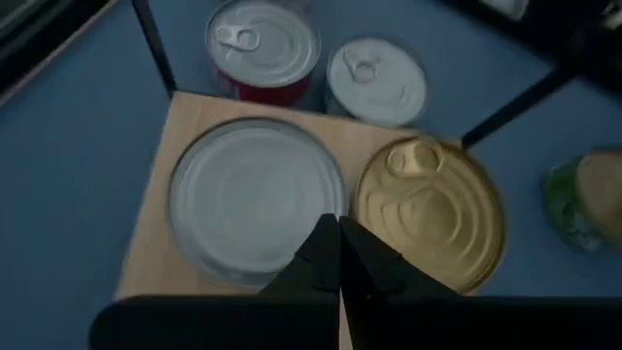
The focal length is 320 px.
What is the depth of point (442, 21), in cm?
33.0
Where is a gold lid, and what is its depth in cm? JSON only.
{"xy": [599, 171], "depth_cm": 25.7}
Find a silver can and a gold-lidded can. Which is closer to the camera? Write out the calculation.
Silver can: at (376, 78), depth ≈ 24.8 cm
Gold-lidded can: at (426, 198), depth ≈ 19.2 cm
Compare the depths: 19.2 < 24.8
Answer: gold-lidded can
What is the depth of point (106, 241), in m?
0.207
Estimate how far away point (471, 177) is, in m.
0.192
